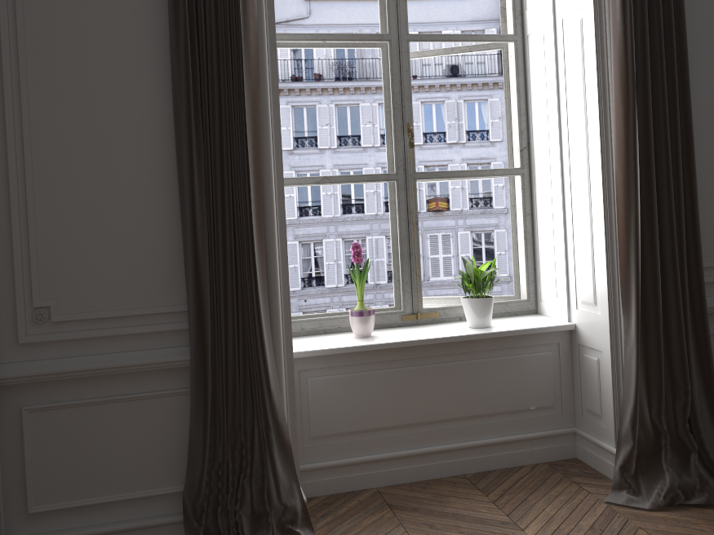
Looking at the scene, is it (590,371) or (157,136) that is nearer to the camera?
(157,136)

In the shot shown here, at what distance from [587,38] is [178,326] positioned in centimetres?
226

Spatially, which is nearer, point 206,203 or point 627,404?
point 206,203

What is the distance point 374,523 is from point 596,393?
1.24 metres

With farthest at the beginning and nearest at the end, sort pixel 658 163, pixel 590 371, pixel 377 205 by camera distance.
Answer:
pixel 377 205, pixel 590 371, pixel 658 163

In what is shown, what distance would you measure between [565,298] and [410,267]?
2.66ft

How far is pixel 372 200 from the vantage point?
671 cm

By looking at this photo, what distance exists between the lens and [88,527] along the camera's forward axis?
2894 millimetres

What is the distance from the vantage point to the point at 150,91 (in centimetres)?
283

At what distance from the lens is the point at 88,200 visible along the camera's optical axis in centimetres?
281

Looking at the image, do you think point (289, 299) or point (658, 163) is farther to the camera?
point (658, 163)

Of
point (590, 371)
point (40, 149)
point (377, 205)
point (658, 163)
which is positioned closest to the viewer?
point (40, 149)

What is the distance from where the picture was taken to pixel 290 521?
289cm

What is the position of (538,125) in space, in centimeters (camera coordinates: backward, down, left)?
(-382, -76, -98)

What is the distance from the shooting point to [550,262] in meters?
3.83

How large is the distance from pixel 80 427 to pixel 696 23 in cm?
329

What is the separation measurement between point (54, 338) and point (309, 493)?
1378mm

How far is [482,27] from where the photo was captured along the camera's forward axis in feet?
21.9

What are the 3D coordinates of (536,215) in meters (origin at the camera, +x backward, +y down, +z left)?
(-3.95, -0.29, -0.99)

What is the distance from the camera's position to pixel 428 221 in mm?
6792

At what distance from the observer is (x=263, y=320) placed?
9.43ft

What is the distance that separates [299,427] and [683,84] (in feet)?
7.79

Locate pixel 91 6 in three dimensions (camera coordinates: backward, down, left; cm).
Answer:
(-275, -102, 104)
